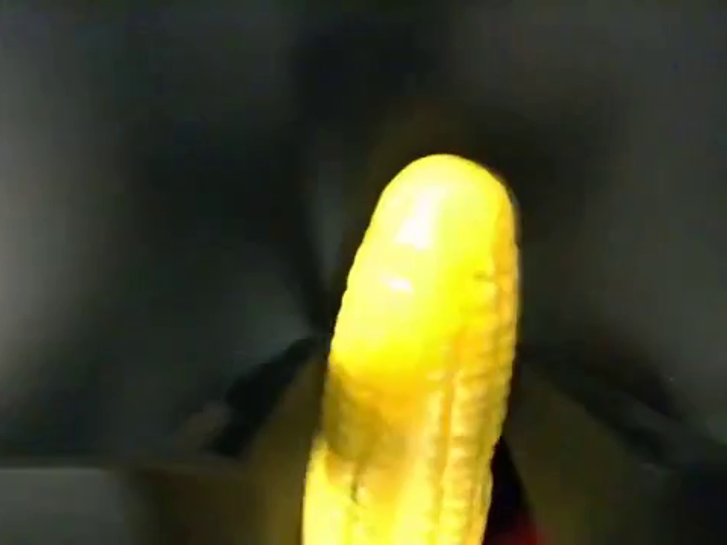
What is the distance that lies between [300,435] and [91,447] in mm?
90

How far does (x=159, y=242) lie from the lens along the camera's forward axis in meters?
0.11

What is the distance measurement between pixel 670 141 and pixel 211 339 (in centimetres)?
11.3

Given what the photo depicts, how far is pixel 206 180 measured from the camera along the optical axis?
0.333 feet

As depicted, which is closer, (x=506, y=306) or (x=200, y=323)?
(x=506, y=306)

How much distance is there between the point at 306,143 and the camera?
99 mm

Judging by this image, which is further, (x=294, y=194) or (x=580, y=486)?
(x=294, y=194)

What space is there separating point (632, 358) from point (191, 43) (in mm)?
130

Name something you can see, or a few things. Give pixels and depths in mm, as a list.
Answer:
- yellow corn cob (412, 348): 82 mm

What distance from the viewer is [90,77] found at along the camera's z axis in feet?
0.30

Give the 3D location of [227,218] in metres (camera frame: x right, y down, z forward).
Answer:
(-0.029, -0.012, 0.106)

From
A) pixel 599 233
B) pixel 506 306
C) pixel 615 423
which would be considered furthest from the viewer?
pixel 599 233

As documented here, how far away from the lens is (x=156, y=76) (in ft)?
0.30

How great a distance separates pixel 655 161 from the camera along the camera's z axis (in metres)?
0.10

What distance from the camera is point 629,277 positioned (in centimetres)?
11.9

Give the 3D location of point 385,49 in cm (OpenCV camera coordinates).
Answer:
(0.4, -4.1, 9.1)

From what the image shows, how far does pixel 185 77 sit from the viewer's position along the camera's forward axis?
92 mm
